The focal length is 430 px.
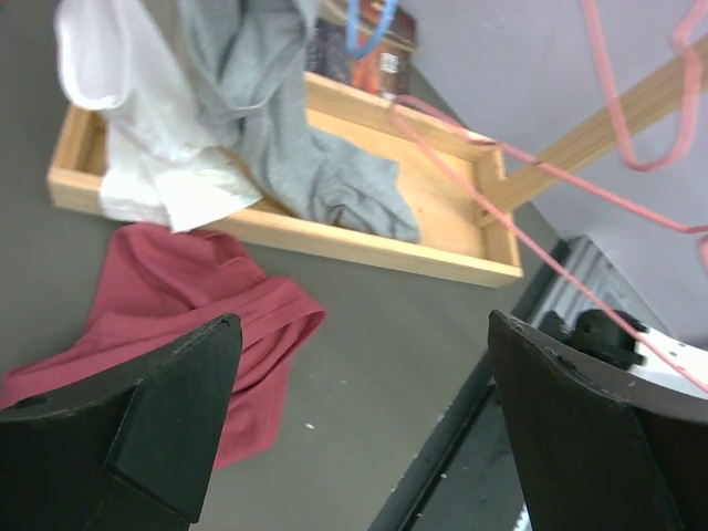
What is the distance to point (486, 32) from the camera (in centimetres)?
71.6

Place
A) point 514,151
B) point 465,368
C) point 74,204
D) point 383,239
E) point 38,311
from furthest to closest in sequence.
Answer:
1. point 514,151
2. point 465,368
3. point 383,239
4. point 74,204
5. point 38,311

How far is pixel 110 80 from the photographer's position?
0.822 ft

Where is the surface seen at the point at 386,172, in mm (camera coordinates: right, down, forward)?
(37, -131, 600)

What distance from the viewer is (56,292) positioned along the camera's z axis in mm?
394

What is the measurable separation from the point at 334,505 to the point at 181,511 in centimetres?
38.6

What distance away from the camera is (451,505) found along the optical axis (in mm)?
494

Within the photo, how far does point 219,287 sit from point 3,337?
18.3 cm

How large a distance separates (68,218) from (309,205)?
0.251 metres

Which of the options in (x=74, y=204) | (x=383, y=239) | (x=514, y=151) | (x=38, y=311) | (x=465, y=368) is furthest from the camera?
(x=514, y=151)

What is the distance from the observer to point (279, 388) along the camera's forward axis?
0.454 metres

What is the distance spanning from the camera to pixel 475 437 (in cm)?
54.3

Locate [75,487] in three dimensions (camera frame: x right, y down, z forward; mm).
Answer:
(-44, 34, 66)

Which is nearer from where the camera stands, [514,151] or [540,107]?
[540,107]

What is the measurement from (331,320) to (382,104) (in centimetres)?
31.4

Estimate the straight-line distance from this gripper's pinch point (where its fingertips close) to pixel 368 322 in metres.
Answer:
0.389

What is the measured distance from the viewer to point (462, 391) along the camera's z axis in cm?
56.5

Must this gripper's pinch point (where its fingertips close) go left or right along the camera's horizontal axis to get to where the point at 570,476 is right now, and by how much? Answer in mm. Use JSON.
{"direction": "right", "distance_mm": 43}

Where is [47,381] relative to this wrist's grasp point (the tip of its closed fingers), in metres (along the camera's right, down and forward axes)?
(-0.238, 0.068, 0.175)

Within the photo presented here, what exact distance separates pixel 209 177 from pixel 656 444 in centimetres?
44.6

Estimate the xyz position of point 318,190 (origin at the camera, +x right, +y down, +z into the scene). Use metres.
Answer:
(-0.050, -0.091, 0.525)

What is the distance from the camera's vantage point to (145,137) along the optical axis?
1.098 feet

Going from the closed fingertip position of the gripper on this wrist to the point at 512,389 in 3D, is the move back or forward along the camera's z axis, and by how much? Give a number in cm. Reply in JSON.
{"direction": "back", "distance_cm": 2.6}

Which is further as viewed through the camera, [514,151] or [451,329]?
[514,151]

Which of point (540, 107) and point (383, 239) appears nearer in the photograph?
point (383, 239)

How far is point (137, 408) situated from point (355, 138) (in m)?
0.584

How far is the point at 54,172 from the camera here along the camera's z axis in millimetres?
381
